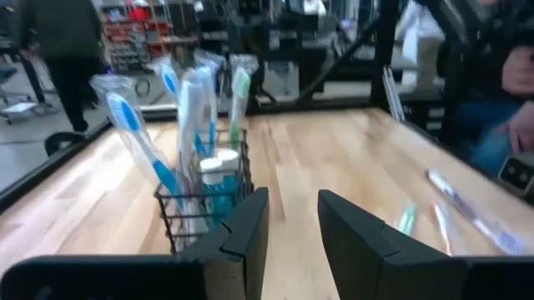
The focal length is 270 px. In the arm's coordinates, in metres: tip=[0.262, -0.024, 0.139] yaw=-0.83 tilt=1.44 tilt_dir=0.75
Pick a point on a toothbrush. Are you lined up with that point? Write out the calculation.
Toothbrush: at (123, 113)
Going straight down, the gripper lands: below the picture
Gap right in the picture: about -0.120 m
Gap up in the picture: about 0.103 m
Picture right, in the arm's axes = (cos(yaw), sin(yaw)) = (cos(-0.83), sin(-0.83)) = (0.675, -0.738)
Picture up, in the arm's axes = (-sin(yaw), cos(yaw)) = (0.738, 0.675)
Move = gap right * picture right + gap up * picture up = -0.120 * (0.675, -0.738) + 0.103 * (0.738, 0.675) = (-0.005, 0.158) m
Goal = tip + move = (0.262, -0.024) + (-0.005, 0.158) = (0.257, 0.134) m
Length of the move = sqrt((-0.005)^2 + 0.158^2) = 0.158 m
Lined up (within 0.02 m)? 0.158 >= 0.02, so no
